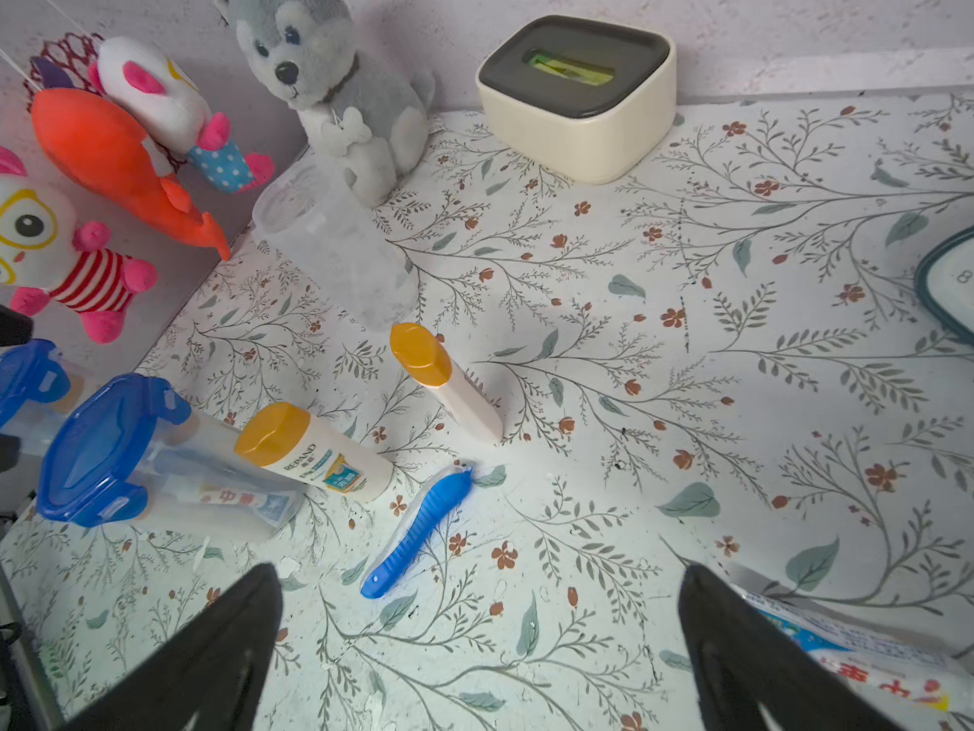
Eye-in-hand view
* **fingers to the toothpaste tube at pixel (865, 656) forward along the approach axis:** 0.05 m
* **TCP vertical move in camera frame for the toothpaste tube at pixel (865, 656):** down
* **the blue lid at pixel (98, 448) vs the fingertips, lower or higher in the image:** higher
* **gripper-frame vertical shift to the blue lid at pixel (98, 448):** down 0.06 m
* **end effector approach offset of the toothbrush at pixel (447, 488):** 0.16 m
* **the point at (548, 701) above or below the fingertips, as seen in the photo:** below
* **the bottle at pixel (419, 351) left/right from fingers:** left 0.04 m
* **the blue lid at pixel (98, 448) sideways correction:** left 0.23 m
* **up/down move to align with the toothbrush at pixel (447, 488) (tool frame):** down 0.12 m
